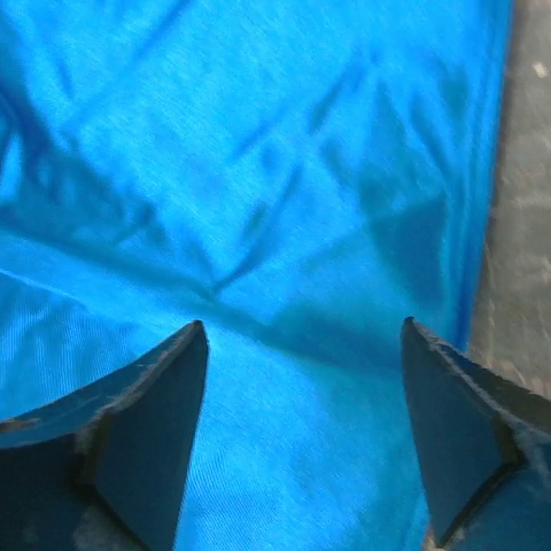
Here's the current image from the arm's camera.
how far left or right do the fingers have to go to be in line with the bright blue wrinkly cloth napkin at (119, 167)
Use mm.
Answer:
left 77
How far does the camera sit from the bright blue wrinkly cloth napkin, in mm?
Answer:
206
